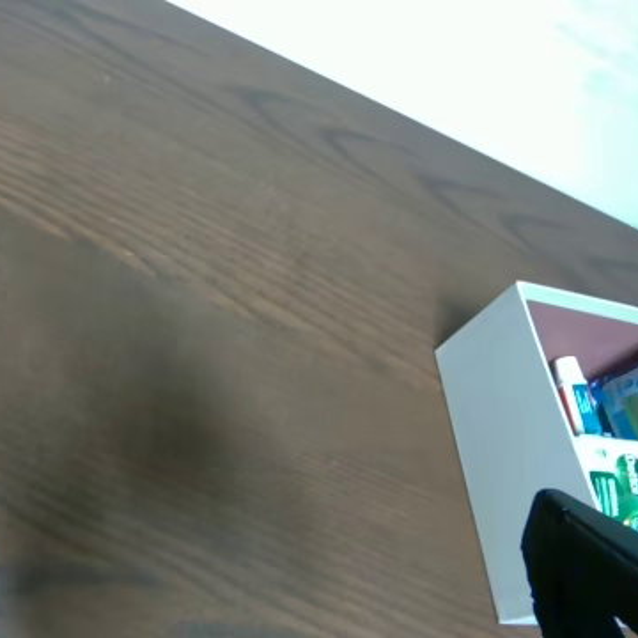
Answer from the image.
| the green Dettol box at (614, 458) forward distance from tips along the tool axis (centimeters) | 22.9 |
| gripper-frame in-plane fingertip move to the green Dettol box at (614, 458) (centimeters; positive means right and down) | [+24.9, +17.7] |
